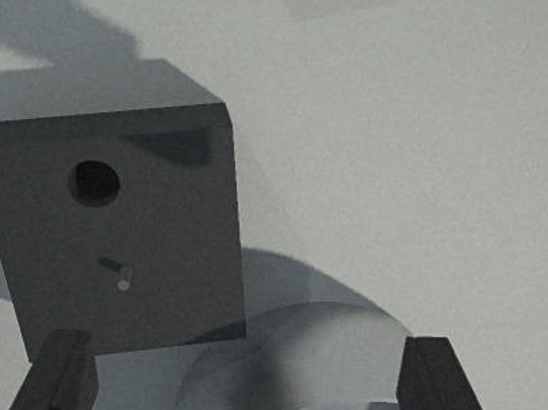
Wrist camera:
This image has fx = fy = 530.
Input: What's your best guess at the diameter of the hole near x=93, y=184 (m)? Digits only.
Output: 0.021
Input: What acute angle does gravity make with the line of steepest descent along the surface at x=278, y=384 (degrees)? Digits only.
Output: 1
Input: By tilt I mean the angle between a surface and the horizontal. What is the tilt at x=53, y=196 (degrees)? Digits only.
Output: 0
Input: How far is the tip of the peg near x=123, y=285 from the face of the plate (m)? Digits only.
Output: 0.011
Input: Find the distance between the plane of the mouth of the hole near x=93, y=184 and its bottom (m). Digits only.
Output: 0.025
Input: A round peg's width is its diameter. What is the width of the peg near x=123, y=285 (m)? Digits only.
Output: 0.005
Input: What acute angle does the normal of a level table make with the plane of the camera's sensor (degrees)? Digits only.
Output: 63
